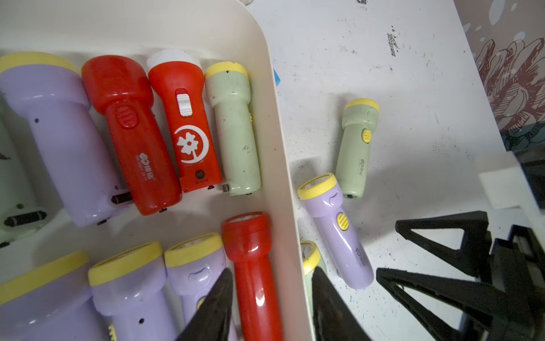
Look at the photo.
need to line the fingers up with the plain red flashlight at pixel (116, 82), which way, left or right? left
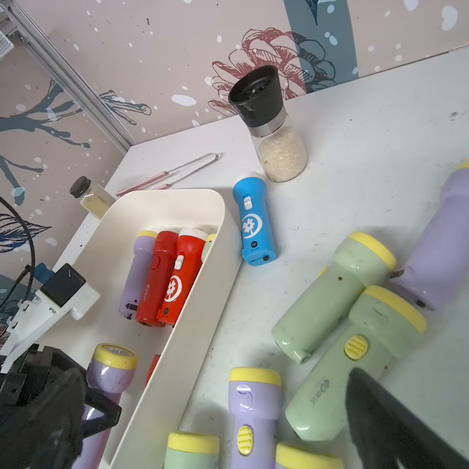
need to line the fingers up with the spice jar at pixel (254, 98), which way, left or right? right
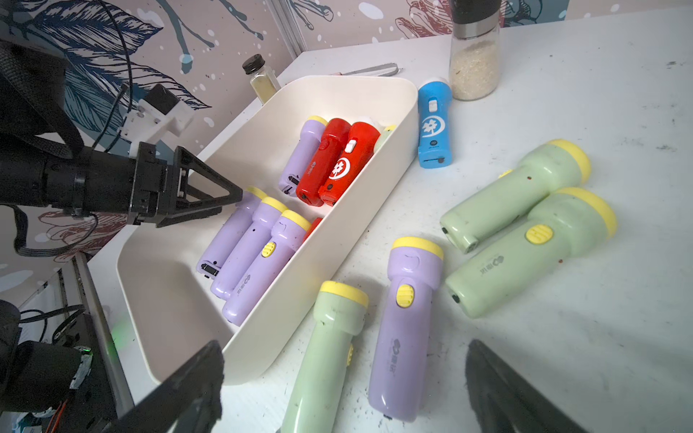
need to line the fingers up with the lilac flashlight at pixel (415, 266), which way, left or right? right
